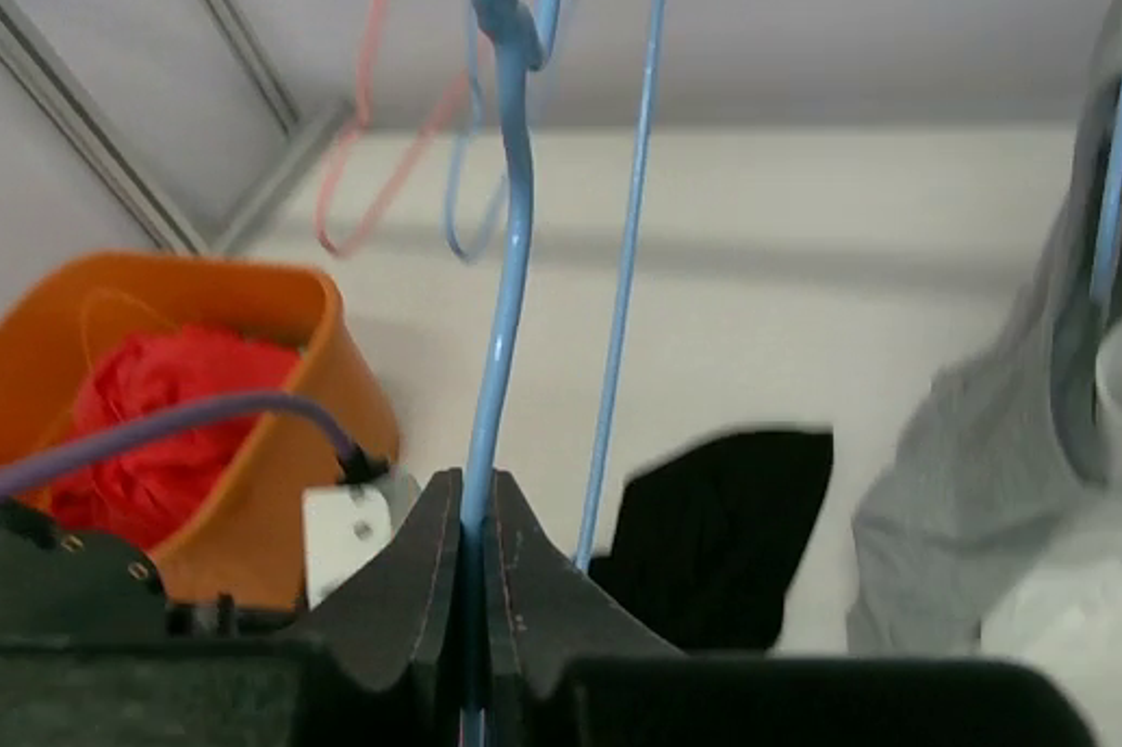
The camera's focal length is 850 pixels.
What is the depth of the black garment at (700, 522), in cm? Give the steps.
Actual size ≈ 12.9 cm
Endpoints: (623, 496), (802, 556)
Size in the image = √((802 − 623)² + (556 − 496)²) = 189 px
Distance = focal length × actual size / size in the image = 850 × 12.9 / 189 = 58.0 cm
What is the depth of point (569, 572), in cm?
9.7
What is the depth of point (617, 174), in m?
0.869
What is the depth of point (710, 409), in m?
0.648
